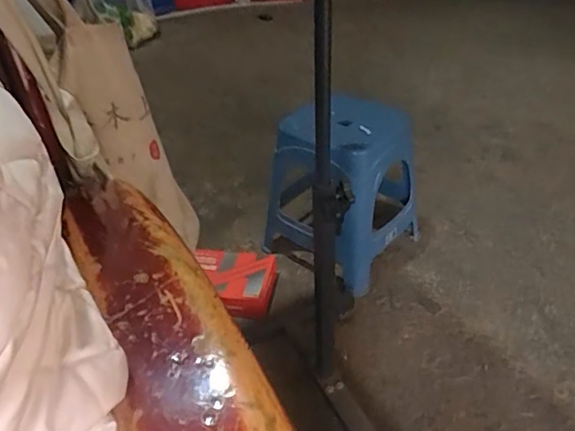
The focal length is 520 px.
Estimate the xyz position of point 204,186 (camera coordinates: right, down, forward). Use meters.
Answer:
(-0.243, -0.084, 1.540)

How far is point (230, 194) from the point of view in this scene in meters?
1.483

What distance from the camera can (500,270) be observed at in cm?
121.3

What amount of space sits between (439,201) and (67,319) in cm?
131.8

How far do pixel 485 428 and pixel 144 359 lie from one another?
0.760m

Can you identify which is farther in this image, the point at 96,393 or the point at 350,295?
the point at 350,295

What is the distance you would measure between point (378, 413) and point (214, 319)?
2.229 ft

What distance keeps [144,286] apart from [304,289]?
82.0cm

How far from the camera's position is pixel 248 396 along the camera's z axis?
28.1cm

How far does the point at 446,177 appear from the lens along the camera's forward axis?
1.525m

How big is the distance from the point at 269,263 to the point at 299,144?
0.963 feet

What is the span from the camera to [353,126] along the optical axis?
1.079 meters

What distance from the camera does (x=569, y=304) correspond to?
1096 millimetres

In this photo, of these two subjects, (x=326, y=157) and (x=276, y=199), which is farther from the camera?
(x=276, y=199)

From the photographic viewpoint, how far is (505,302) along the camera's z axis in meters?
1.114

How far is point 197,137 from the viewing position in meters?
1.819

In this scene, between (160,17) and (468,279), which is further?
(160,17)

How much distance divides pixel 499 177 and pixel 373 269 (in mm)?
620

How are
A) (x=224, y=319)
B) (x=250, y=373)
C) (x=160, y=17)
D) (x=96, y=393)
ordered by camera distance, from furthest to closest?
(x=160, y=17)
(x=224, y=319)
(x=250, y=373)
(x=96, y=393)

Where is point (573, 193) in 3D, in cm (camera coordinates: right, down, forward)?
(83.5, -6.4, 147.0)

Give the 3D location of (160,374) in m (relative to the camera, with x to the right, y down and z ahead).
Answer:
(-0.073, 0.091, 0.294)

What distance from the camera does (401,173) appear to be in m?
1.160

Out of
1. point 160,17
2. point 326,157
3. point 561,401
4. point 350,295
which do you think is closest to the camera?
point 326,157
